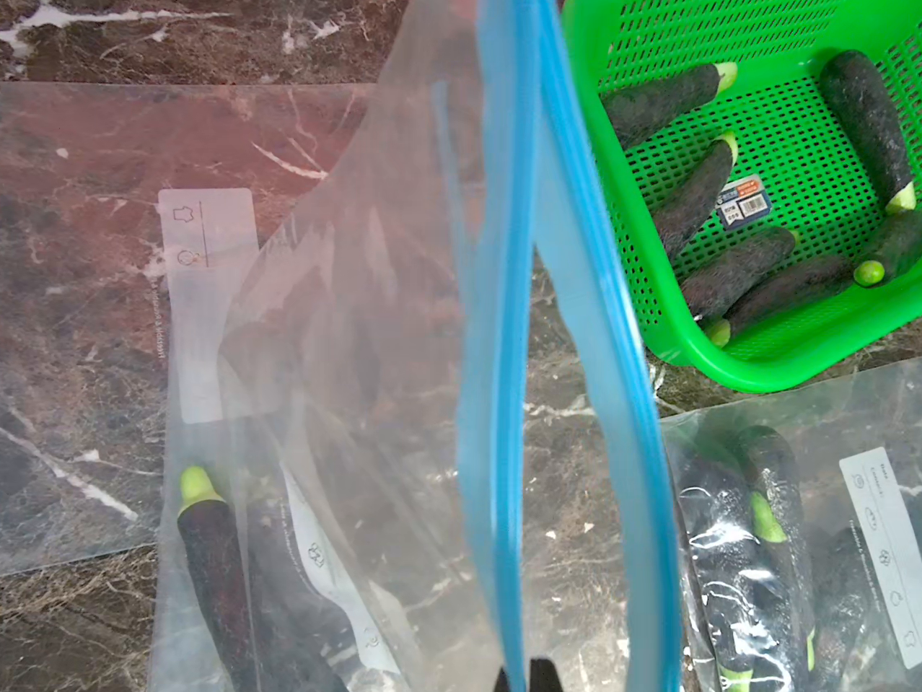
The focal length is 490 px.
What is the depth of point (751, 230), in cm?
40.6
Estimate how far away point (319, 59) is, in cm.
34.0
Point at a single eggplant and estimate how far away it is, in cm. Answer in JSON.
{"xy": [267, 628], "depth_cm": 27.4}
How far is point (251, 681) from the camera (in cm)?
27.2
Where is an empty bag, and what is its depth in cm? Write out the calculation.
Location: (36, 329)
Edges: (112, 552), (115, 85)
Size in pixels = √((115 − 112)² + (552 − 85)²) = 467 px
True size ≈ 26.8 cm
Depth = focal length × true size / size in pixels = 490 × 26.8 / 467 = 28.1 cm
